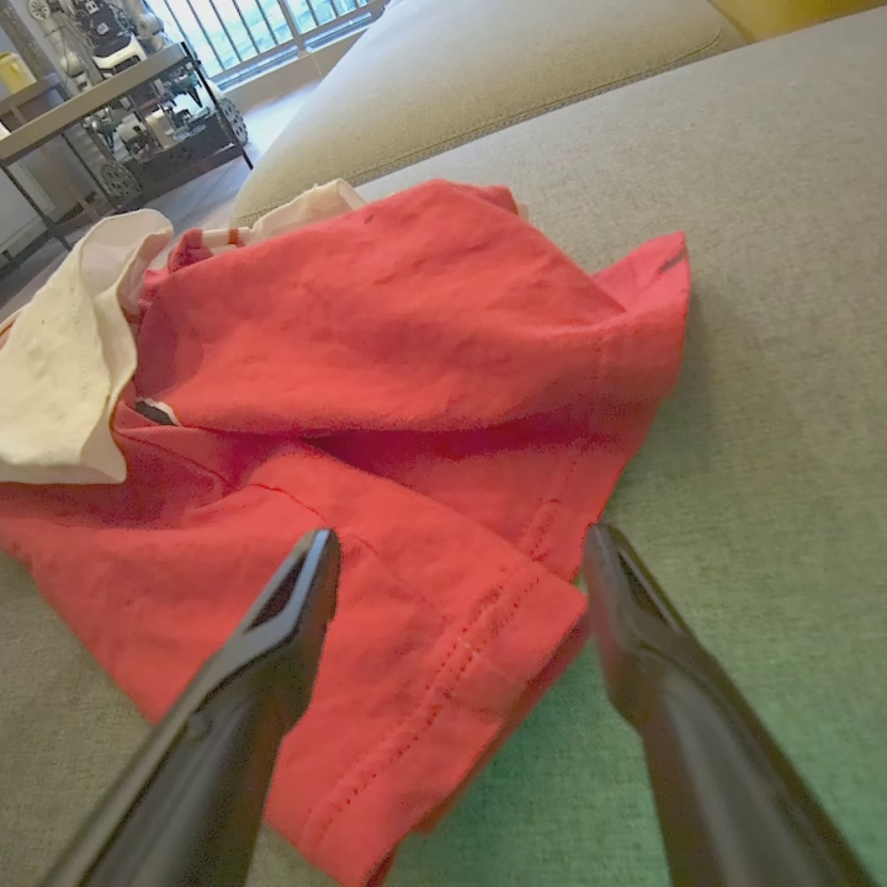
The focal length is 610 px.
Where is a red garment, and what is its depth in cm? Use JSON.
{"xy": [414, 383], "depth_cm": 16.0}
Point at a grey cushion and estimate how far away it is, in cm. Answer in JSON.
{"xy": [463, 65], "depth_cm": 61.3}
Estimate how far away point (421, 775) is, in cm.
11.4
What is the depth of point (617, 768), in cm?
12.0
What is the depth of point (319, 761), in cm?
12.0
